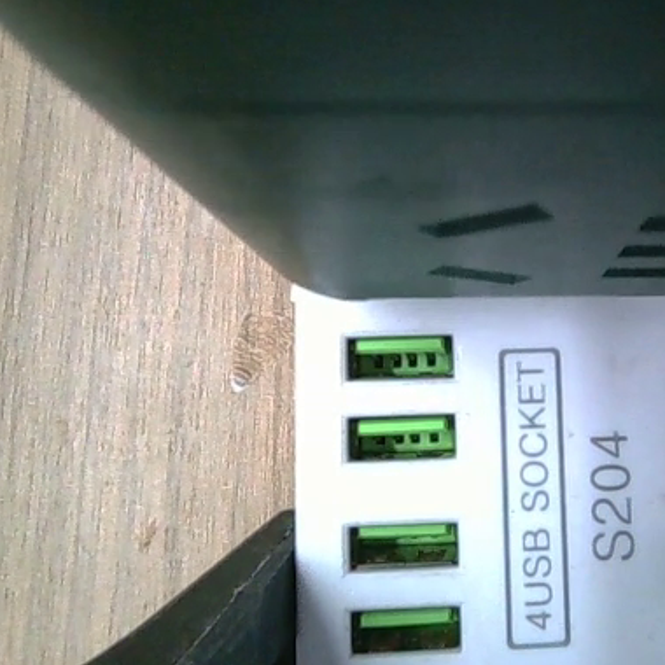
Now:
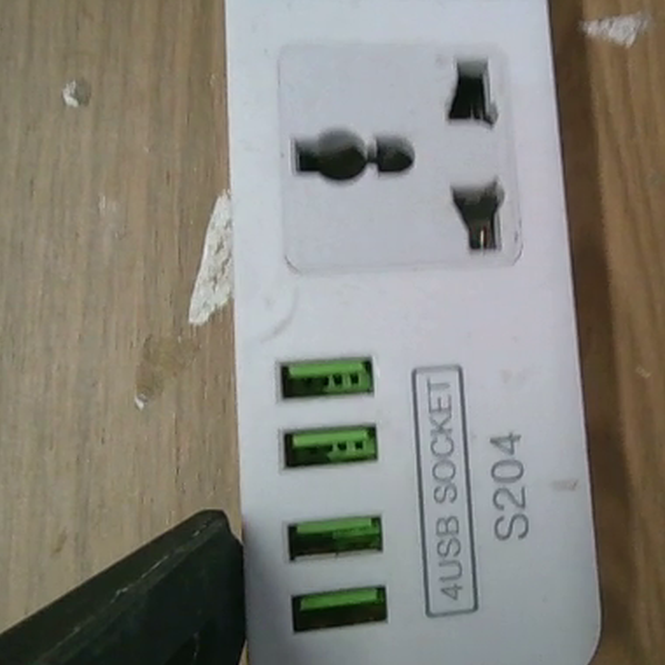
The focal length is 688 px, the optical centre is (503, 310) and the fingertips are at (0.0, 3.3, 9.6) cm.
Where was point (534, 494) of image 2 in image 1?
[642, 507]
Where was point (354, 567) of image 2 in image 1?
[424, 583]
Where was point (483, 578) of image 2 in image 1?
[577, 605]
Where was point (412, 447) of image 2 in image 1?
[497, 442]
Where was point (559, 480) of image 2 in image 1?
out of view
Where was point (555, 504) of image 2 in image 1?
out of view
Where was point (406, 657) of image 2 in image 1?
out of view
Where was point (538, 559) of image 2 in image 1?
[644, 586]
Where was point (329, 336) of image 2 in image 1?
[405, 310]
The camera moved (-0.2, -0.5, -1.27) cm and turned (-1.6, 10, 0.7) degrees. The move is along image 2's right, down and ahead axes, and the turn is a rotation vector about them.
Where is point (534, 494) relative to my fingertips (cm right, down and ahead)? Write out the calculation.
Match in image 1: (642, 507)
Lens distortion: small
With the camera's turn undone = (642, 507) rotated by (1.6, -10, -0.7) degrees = (522, 482)
Parallax in x = 522 − 534 = -12 px
Pixels from centre = 522 − 503 = 19 px
Depth = (focal length × move right − pixels from centre × move ahead) ÷ parallax = (688 × (-0.2) − 19 × (-1.27)) ÷ (-12) = (-137.6 − (-24.13)) ÷ (-12) = -113.47 ÷ (-12) = 9.5 cm
Right of the camera = (x − centre x) × depth ÷ focal length = (534 − 503) × 9.5 ÷ 688 = 0.4 cm
Down from the camera = (y − centre y) × depth ÷ focal length = (494 − 310) × 9.5 ÷ 688 = 2.5 cm
Offset = (right, down, depth) − fingertips = (0.4, 2.5, 9.5) − (0.0, 3.3, 9.6) = (0.4, -0.8, -0.1) cm
Would the fingertips close on that exact spot? yes
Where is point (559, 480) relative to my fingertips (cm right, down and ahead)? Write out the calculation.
Match in image 1: out of view, so can't triangulate
Depth by eye ≈ 10.0 cm
Right of the camera = (x − centre x) × depth ÷ focal length = (559 − 503) × 10.0 ÷ 688 = 0.8 cm
Down from the camera = (y − centre y) × depth ÷ focal length = (480 − 310) × 10.0 ÷ 688 = 2.5 cm
Offset = (right, down, depth) − fingertips = (0.8, 2.5, 10.0) − (0.0, 3.3, 9.6) = (0.8, -0.8, 0.4) cm
Would the fingertips close on that exact spot? maybe
